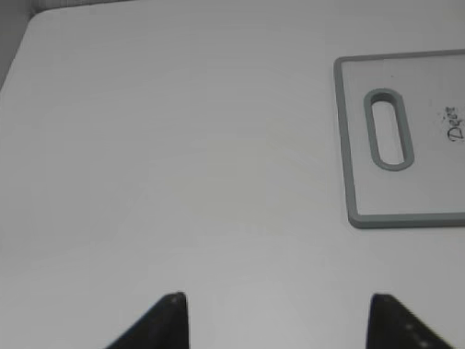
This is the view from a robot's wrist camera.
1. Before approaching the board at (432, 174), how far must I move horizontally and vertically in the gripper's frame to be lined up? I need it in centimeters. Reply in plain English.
Aligning the claw with the board at (432, 174) in the gripper frame takes 14.7 cm to the right and 4.5 cm down.
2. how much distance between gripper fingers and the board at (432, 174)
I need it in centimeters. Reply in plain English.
The gap between the jaw tips and the board at (432, 174) is about 33.9 cm.
